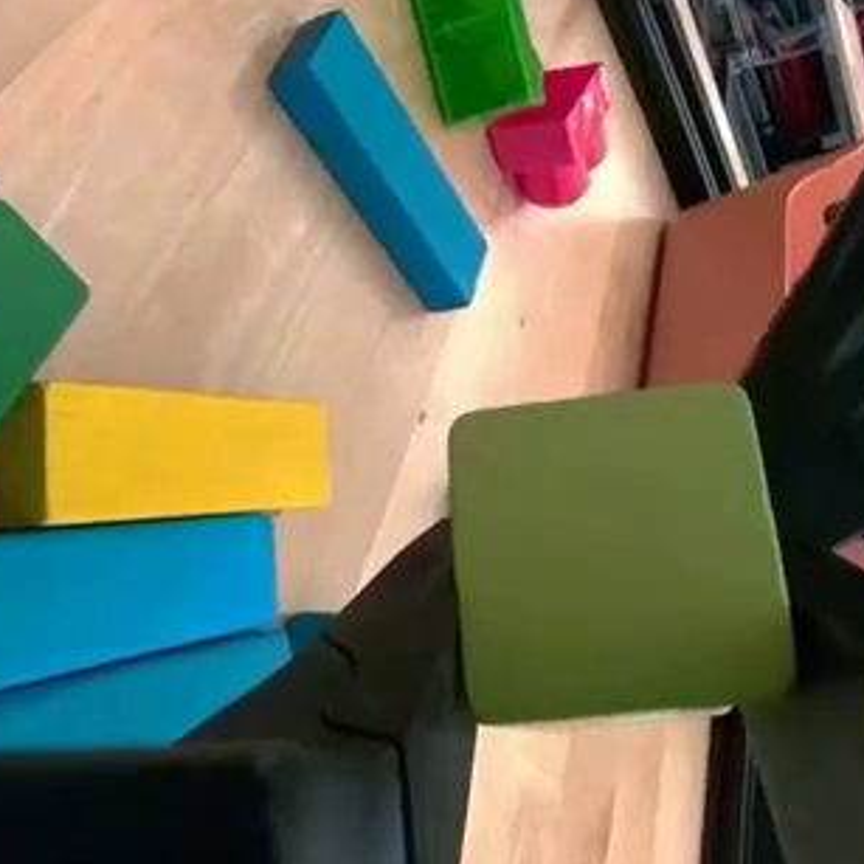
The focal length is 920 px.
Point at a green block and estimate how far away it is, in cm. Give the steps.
Position in the image: (620, 575)
Endpoints: (456, 574), (775, 538)
Size in pixels = sqrt((775 - 456)^2 + (574 - 538)^2) = 321 px
Physical size ≈ 2.9 cm
Distance from the camera = focal length * physical size / size in pixels = 920 * 2.9 / 321 = 8.3 cm
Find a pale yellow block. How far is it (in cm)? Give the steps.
Position in the image: (113, 454)
Endpoints: (157, 391), (164, 515)
Size in pixels = sqrt((164 - 157)^2 + (515 - 391)^2) = 124 px
Physical size ≈ 2.4 cm
Distance from the camera = focal length * physical size / size in pixels = 920 * 2.4 / 124 = 17.8 cm
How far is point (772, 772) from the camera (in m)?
0.082
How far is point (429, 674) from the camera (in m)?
0.069
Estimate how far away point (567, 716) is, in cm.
8.1
